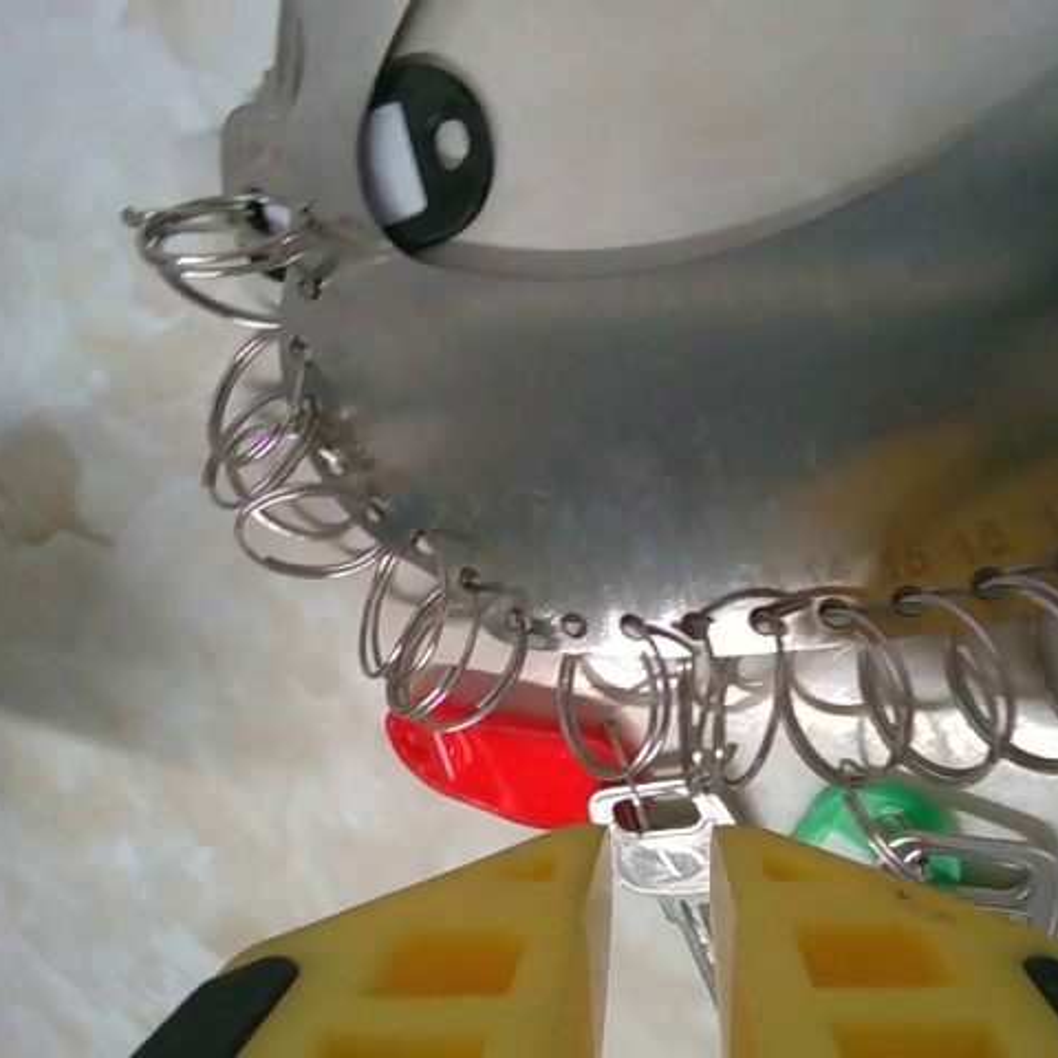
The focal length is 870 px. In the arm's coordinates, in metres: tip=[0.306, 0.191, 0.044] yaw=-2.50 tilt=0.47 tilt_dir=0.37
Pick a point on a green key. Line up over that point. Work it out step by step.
Green key: at (889, 812)
Going straight down, the gripper lands at: (767, 719)
Offset right in the image ≈ 0.018 m
Offset up in the image ≈ -0.010 m
Image right, in the arm's axes = (cos(yaw), sin(yaw)) = (cos(-2.50), sin(-2.50)) = (-0.801, -0.598)
Image up, in the arm's axes = (-sin(yaw), cos(yaw)) = (0.598, -0.801)
Move = offset right * image right + offset up * image up = 0.018 * (-0.801, -0.598) + (-0.010) * (0.598, -0.801) = (-0.020, -0.003) m
New position = tip + move = (0.306, 0.191) + (-0.020, -0.003) = (0.286, 0.188) m
Distance to move = sqrt((-0.020)^2 + (-0.003)^2) = 0.02022 m
Lined up already (within 0.02 m)? 0.02022 >= 0.02, so no
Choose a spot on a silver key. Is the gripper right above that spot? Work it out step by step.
Silver key: at (673, 832)
Going straight down, the gripper lands at: (767, 719)
Offset right in the image ≈ -0.015 m
Offset up in the image ≈ -0.023 m
Image right, in the arm's axes = (cos(yaw), sin(yaw)) = (cos(-2.50), sin(-2.50)) = (-0.801, -0.598)
Image up, in the arm's axes = (-sin(yaw), cos(yaw)) = (0.598, -0.801)
Move = offset right * image right + offset up * image up = -0.015 * (-0.801, -0.598) + (-0.023) * (0.598, -0.801) = (-0.002, 0.027) m
New position = tip + move = (0.306, 0.191) + (-0.002, 0.027) = (0.304, 0.218) m
Distance to move = sqrt((-0.002)^2 + 0.027^2) = 0.027 m
Lined up (within 0.02 m)? 0.027 >= 0.02, so no
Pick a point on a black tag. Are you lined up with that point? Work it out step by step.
Black tag: at (426, 150)
Going straight down, the gripper lands at: (767, 719)
Offset right in the image ≈ -0.050 m
Offset up in the image ≈ 0.075 m
Image right, in the arm's axes = (cos(yaw), sin(yaw)) = (cos(-2.50), sin(-2.50)) = (-0.801, -0.598)
Image up, in the arm's axes = (-sin(yaw), cos(yaw)) = (0.598, -0.801)
Move = offset right * image right + offset up * image up = -0.050 * (-0.801, -0.598) + 0.075 * (0.598, -0.801) = (0.085, -0.030) m
New position = tip + move = (0.306, 0.191) + (0.085, -0.030) = (0.391, 0.161) m
Distance to move = sqrt(0.085^2 + (-0.030)^2) = 0.090 m
Lined up (within 0.02 m)? 0.090 >= 0.02, so no
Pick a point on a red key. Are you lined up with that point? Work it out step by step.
Red key: at (470, 754)
Going straight down, the gripper lands at: (767, 719)
Offset right in the image ≈ -0.050 m
Offset up in the image ≈ -0.016 m
Image right, in the arm's axes = (cos(yaw), sin(yaw)) = (cos(-2.50), sin(-2.50)) = (-0.801, -0.598)
Image up, in the arm's axes = (-sin(yaw), cos(yaw)) = (0.598, -0.801)
Move = offset right * image right + offset up * image up = -0.050 * (-0.801, -0.598) + (-0.016) * (0.598, -0.801) = (0.030, 0.043) m
New position = tip + move = (0.306, 0.191) + (0.030, 0.043) = (0.336, 0.234) m
Distance to move = sqrt(0.030^2 + 0.043^2) = 0.052 m
Lined up (within 0.02 m)? 0.052 >= 0.02, so no
